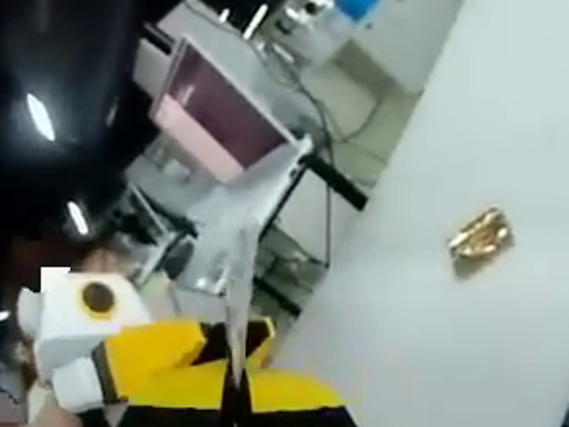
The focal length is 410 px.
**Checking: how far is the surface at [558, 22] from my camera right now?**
42.7 cm

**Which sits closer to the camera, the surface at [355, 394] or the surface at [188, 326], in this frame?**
The surface at [188, 326]

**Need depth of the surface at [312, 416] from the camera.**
8.6 cm

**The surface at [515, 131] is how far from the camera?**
40.1 cm

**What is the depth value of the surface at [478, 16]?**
72.3 cm

